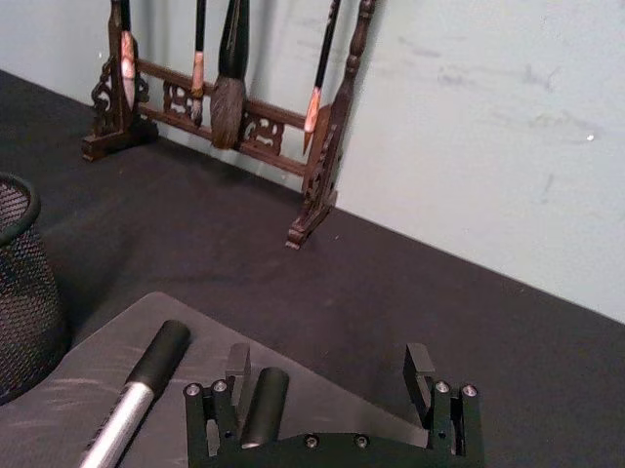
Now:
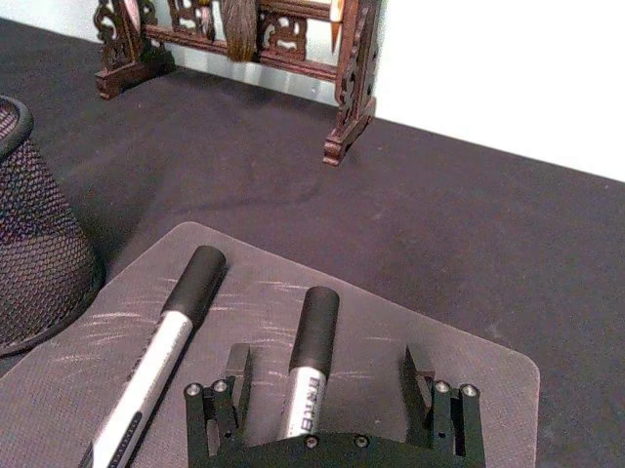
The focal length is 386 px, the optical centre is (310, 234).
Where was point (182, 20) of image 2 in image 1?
[173, 105]
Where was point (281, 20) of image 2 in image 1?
[262, 121]
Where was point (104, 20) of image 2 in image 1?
[101, 95]
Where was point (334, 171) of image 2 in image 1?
[295, 255]
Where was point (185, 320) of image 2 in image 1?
[147, 391]
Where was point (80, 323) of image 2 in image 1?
[42, 387]
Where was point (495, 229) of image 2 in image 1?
[429, 322]
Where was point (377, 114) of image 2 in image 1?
[337, 205]
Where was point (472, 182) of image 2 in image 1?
[413, 277]
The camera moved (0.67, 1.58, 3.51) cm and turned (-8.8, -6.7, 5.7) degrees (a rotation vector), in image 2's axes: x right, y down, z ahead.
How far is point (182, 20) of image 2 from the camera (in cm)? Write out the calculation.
Same point in image 1: (173, 105)
Lens distortion: small
With the camera's turn undone = (173, 105) rotated by (8.8, 6.7, -5.7) degrees = (200, 54)
Parallax in y = 54 - 20 = 34 px
Pixels from centre = 54 - 234 = -180 px
Depth = (focal length * move down - pixels from centre * move ahead) / parallax = (386 * 1.58 - (-180) * 3.51) / 34 = (609.88 - (-631.8)) / 34 = 1241.68 / 34 = 36.5 cm
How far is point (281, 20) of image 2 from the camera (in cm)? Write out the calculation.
Same point in image 1: (262, 121)
Lens distortion: small
With the camera's turn undone = (262, 121) rotated by (8.8, 6.7, -5.7) degrees = (291, 58)
Parallax in y = 58 - 20 = 38 px
Pixels from centre = 58 - 234 = -176 px
Depth = (focal length * move down - pixels from centre * move ahead) / parallax = (386 * 1.58 - (-176) * 3.51) / 38 = (609.88 - (-617.76)) / 38 = 1227.64 / 38 = 32.3 cm
